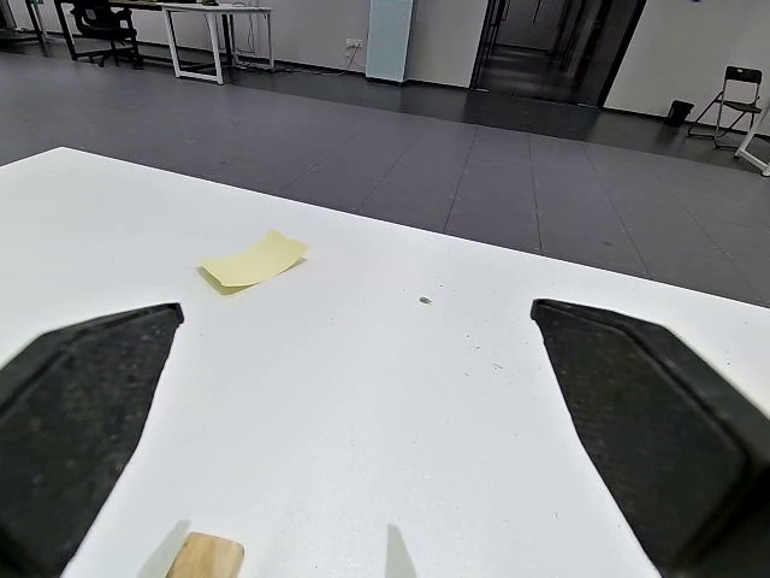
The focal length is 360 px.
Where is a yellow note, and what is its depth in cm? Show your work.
Pixel: (254, 258)
Edges: (209, 281), (300, 241)
Size in the image = √((300 - 209)² + (281 - 241)²) = 99 px
Actual size ≈ 10.2 cm
Distance from the camera = focal length × actual size / size in the image = 360 × 10.2 / 99 = 37.1 cm
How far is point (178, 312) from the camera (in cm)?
9.7
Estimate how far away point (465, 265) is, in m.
0.393
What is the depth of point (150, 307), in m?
0.087
